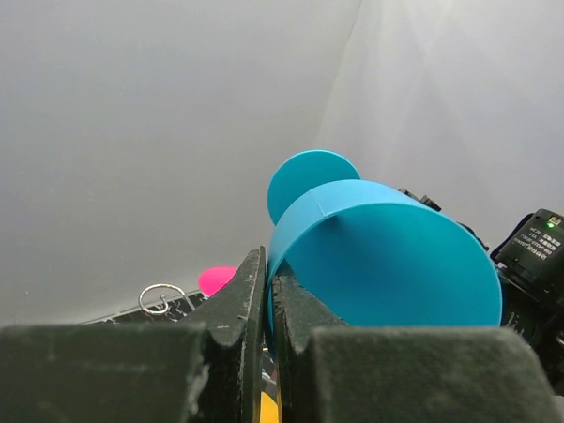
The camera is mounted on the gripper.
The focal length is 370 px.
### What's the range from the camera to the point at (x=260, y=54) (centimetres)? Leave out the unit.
82.6

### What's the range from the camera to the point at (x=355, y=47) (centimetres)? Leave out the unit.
96.3

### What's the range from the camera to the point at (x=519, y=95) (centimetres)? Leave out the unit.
69.9

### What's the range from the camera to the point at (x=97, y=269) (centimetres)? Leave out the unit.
78.2

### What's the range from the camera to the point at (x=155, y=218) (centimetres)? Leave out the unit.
83.3

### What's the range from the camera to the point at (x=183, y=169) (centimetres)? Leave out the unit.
83.0

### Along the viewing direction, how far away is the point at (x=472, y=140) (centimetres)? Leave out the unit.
76.9

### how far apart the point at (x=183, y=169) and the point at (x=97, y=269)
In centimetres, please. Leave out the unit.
28.8

